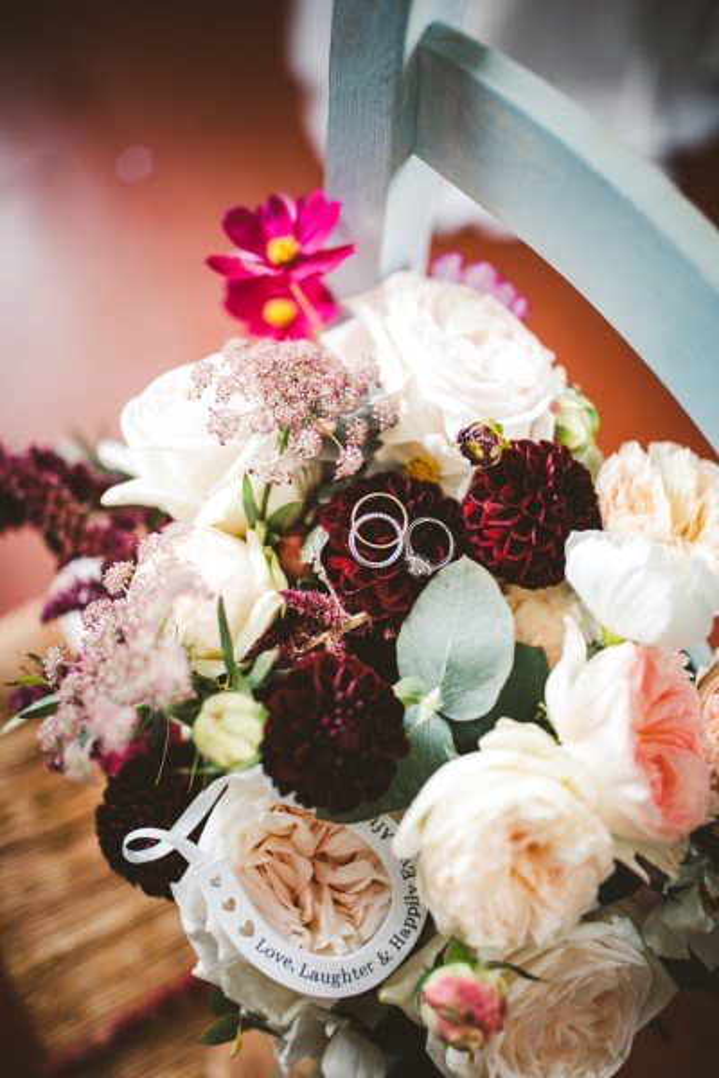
need width of the white rose located at (448, 369)
Use mm. Roughly is fine. -> 91 millimetres
need width of the cream rose located at (283, 890)
Use mm. Roughly is fine. -> 77 millimetres
need width of the peach rose located at (507, 841)
Use mm. Roughly is fine. -> 72 millimetres
The white card tag located at (275, 944) — real length? Use mm. Roughly is fine. -> 105 millimetres
Which is the closer of the two, the cream rose located at (283, 890) or the peach rose located at (507, 841)? -> the peach rose
Next: the white rose located at (448, 369) or the pink astilbe spray located at (123, 663), which is closer to the camera? -> the pink astilbe spray
